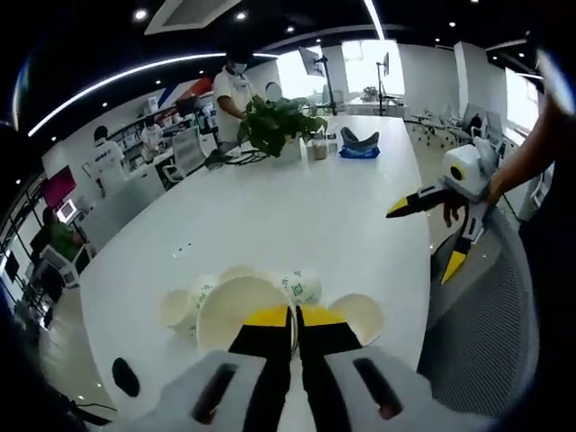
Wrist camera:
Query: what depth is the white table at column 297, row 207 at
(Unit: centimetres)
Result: 55.2 centimetres
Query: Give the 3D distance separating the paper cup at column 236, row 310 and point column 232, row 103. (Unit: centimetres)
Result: 150.4 centimetres
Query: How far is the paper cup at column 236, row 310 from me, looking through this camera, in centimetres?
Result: 12.4 centimetres
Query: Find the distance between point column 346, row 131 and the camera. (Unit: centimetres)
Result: 77.3 centimetres
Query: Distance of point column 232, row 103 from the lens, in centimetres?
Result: 122.9 centimetres
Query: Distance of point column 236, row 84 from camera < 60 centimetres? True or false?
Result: False
